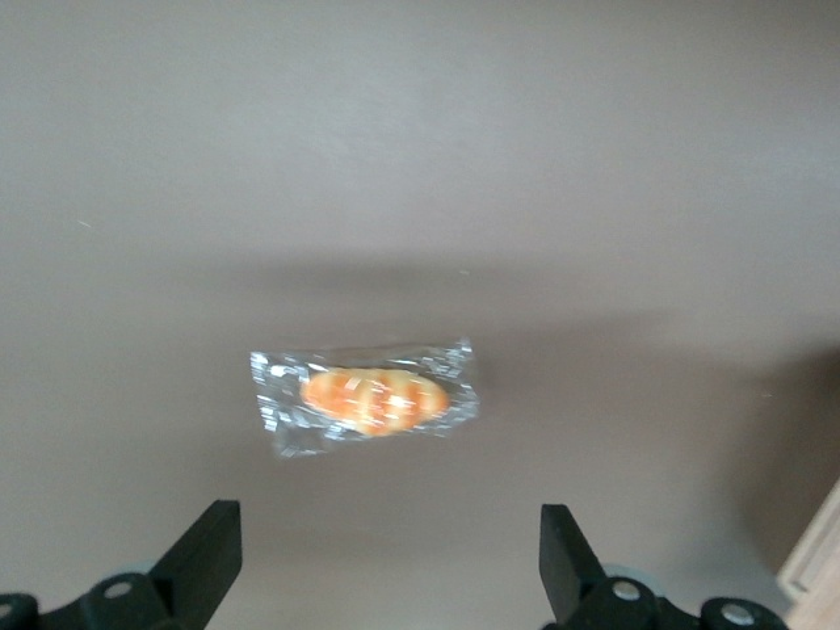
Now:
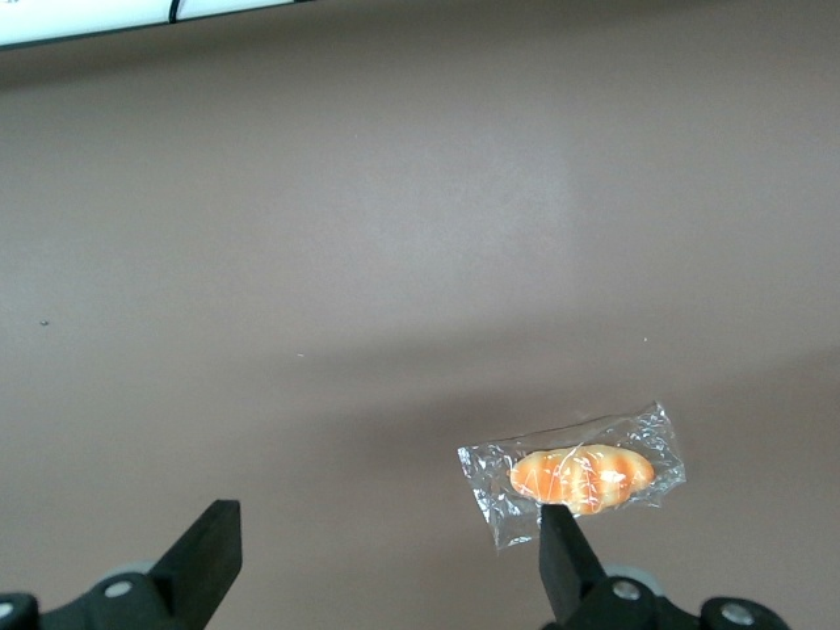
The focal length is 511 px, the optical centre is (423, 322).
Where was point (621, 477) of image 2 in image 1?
[411, 404]
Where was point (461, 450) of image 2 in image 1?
[254, 354]
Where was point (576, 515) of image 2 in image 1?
[366, 435]
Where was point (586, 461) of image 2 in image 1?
[378, 383]
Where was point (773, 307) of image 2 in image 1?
[592, 262]
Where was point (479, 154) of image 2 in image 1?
[318, 27]
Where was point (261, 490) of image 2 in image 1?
[24, 366]
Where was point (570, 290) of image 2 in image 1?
[396, 206]
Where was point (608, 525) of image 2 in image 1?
[397, 449]
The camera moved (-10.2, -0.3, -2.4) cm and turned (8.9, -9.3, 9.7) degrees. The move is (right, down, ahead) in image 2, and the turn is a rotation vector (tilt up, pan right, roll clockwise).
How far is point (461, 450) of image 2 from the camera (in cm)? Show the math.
In image 1: (254, 354)
Lens distortion: small
Corrected for the turn = (254, 354) rotated by (-8.9, 9.3, -9.7) degrees = (353, 453)
Parallax in x = 353 - 461 = -108 px
Pixels from centre = 353 - 423 = -70 px
Depth = (focal length · move right - pixels from centre · move ahead) / parallax = (511 · (-10.2) - (-70) · (-2.4)) / (-108) = (-5212.2 - 168) / (-108) = -5380.2 / (-108) = 49.8 cm
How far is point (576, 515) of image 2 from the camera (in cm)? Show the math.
In image 1: (366, 435)
Lens distortion: small
Corrected for the turn = (366, 435) rotated by (-8.9, 9.3, -9.7) degrees = (476, 523)
Parallax in x = 476 - 576 = -100 px
Pixels from centre = 476 - 423 = 53 px
Depth = (focal length · move right - pixels from centre · move ahead) / parallax = (511 · (-10.2) - 53 · (-2.4)) / (-100) = (-5212.2 - (-127.2)) / (-100) = -5085 / (-100) = 50.9 cm
